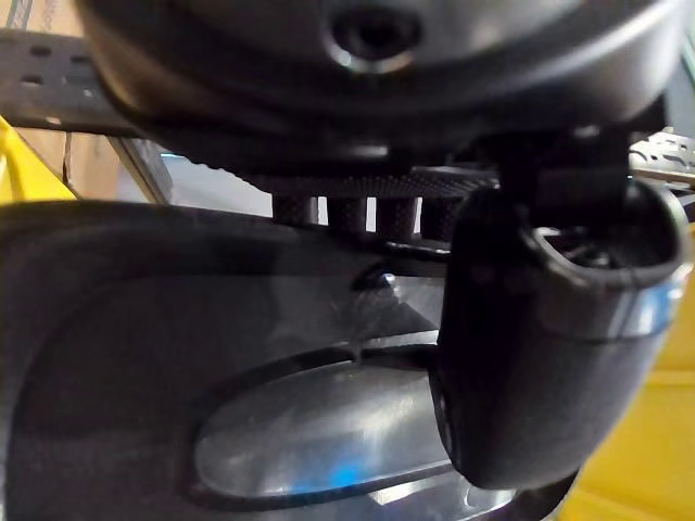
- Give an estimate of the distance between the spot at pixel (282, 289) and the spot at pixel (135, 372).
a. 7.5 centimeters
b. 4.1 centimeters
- b. 4.1 centimeters
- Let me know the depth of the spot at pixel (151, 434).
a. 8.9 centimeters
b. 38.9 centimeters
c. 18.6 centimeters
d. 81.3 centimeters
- a. 8.9 centimeters
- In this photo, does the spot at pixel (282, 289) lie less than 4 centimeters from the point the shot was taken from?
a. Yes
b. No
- b. No
